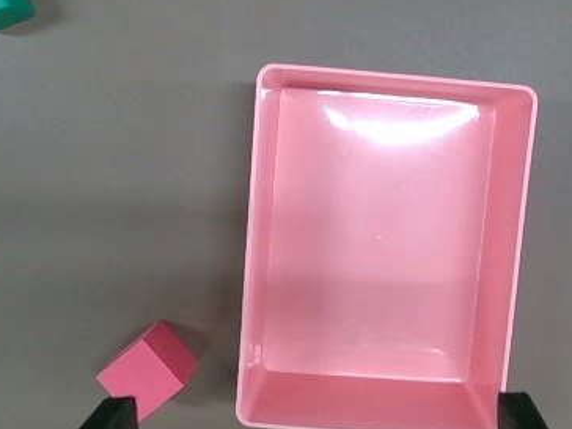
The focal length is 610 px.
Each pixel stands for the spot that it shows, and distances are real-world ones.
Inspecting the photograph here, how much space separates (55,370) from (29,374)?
0.029m

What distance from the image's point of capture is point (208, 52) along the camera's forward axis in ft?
1.998

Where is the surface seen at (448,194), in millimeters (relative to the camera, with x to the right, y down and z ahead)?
(166, -21, 605)

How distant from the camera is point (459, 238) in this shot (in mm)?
611

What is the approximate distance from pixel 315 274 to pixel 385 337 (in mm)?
100

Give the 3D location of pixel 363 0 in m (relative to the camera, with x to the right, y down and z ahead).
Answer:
(0.077, -0.211, 0.586)

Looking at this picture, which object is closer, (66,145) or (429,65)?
(429,65)

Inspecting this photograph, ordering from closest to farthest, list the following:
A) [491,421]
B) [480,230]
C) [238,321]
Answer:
1. [491,421]
2. [480,230]
3. [238,321]

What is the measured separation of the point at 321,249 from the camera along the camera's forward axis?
0.628m

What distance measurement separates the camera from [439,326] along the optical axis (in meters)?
0.628

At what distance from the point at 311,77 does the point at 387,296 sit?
0.238m

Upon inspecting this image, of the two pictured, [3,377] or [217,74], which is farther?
[3,377]

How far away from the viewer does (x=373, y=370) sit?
64.3 cm

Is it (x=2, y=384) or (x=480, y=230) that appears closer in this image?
(x=480, y=230)

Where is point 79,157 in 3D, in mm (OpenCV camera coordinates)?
(-206, -58, 638)

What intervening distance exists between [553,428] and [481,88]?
379 millimetres

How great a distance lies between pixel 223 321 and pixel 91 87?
272mm

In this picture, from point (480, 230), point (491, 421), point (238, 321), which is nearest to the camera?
point (491, 421)

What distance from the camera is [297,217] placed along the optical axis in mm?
625

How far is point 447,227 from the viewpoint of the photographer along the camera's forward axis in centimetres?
61.1

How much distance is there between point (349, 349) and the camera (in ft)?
2.105

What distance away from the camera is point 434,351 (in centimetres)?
63.3

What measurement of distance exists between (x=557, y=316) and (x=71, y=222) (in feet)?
1.678
